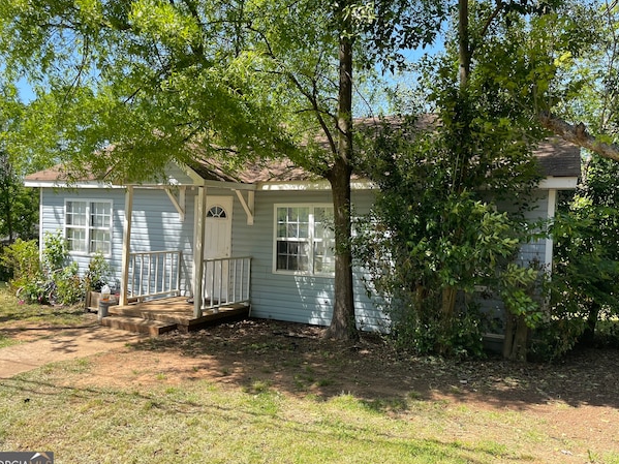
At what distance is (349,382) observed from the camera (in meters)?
6.11

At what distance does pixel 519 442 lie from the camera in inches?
172

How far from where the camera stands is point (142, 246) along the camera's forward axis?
36.8 ft

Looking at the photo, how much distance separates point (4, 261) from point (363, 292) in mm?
10401

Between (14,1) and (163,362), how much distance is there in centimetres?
499

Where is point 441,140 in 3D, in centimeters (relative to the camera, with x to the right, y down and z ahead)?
(184, -128, 669)

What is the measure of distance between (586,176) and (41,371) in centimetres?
911

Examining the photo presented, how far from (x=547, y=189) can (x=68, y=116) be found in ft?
22.3

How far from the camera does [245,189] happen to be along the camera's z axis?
9355 millimetres

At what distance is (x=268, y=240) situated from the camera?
32.4 ft

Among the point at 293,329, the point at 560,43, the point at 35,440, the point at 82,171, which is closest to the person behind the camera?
the point at 35,440

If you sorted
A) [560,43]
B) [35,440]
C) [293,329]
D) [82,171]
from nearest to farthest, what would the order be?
1. [35,440]
2. [560,43]
3. [82,171]
4. [293,329]

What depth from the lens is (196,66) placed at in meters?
6.26

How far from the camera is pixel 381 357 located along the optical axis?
732 cm

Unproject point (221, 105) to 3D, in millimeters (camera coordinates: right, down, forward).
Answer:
(-1104, -1583, 6024)

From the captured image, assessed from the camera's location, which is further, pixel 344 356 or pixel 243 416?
pixel 344 356

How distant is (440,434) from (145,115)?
5004 millimetres

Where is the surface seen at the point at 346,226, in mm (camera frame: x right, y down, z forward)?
(603, -85, 7800)

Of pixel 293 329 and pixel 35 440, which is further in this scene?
pixel 293 329

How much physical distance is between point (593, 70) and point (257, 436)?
1489cm

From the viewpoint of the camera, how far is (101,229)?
1158cm

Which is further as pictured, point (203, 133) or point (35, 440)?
point (203, 133)

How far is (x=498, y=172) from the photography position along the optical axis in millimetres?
6698
